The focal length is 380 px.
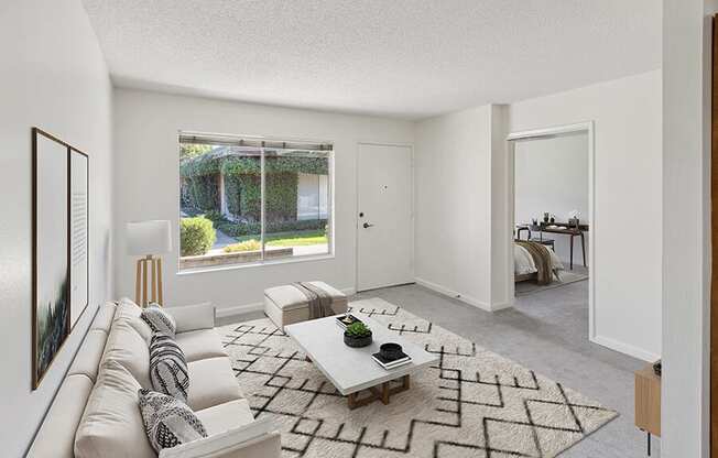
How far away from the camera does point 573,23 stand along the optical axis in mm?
2328

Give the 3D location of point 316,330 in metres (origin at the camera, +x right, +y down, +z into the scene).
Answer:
(-0.34, 0.81, 2.99)

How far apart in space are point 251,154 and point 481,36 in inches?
118

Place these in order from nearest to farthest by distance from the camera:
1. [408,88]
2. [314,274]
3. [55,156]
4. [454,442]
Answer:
1. [55,156]
2. [454,442]
3. [408,88]
4. [314,274]

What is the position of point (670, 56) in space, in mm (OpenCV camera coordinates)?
(1312, -727, 1587)

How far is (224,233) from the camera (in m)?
4.47

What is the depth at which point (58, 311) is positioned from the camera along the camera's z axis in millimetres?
1523

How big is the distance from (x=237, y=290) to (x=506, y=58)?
11.9ft

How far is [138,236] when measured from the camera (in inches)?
126

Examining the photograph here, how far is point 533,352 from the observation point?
330cm

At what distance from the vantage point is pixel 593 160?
3557 millimetres

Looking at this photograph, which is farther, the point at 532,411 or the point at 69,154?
the point at 532,411

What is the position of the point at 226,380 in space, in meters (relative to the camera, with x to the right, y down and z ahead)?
(-0.73, 0.84, 2.08)

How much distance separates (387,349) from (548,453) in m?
1.05

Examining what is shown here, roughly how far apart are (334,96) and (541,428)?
3.47 meters

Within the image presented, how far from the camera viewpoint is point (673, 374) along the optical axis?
1605 mm

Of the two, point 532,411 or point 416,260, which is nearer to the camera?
point 532,411

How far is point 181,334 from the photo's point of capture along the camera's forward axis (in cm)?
276

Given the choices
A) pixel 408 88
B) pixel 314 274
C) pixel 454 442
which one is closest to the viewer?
pixel 454 442

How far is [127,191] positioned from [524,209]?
23.5ft

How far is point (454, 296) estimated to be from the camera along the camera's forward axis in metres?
5.04

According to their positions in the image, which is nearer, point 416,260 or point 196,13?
point 196,13

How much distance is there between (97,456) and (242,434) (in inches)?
16.4
